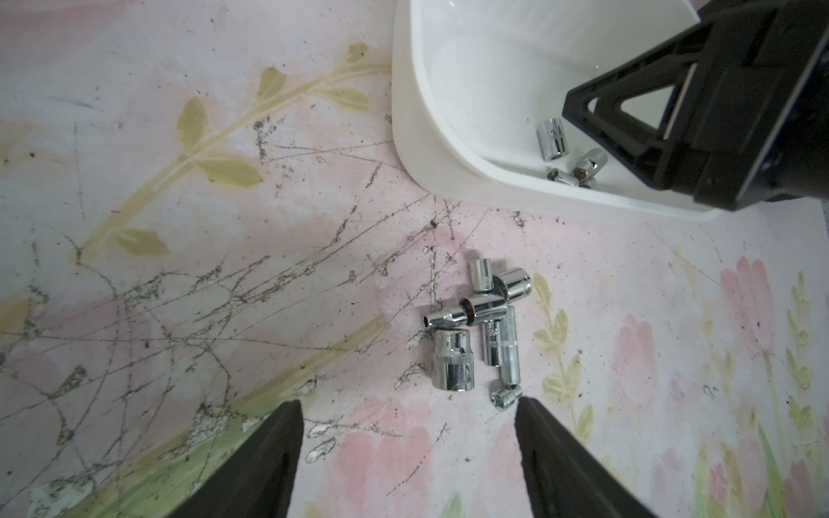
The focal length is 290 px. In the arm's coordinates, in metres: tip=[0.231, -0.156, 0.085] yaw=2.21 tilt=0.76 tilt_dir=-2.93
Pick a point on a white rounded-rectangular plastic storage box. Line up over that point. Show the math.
White rounded-rectangular plastic storage box: pixel (490, 60)
Going straight down, the gripper lands at: (364, 378)
Gap right in the picture ≈ 0.085 m
Gap up in the picture ≈ 0.205 m
Picture right, in the arm's axes = (cos(yaw), sin(yaw)) = (cos(2.21), sin(2.21)) = (-0.597, 0.803)
Picture up, in the arm's axes = (-sin(yaw), cos(yaw)) = (-0.803, -0.597)
Move = gap right * picture right + gap up * picture up = 0.085 * (-0.597, 0.803) + 0.205 * (-0.803, -0.597) = (-0.215, -0.054) m
Target = tip + move = (0.231, -0.156) + (-0.215, -0.054) = (0.016, -0.210) m
Length of the move = sqrt((-0.215)^2 + (-0.054)^2) = 0.222 m
Already lined up (within 0.02 m)? 0.222 >= 0.02, so no
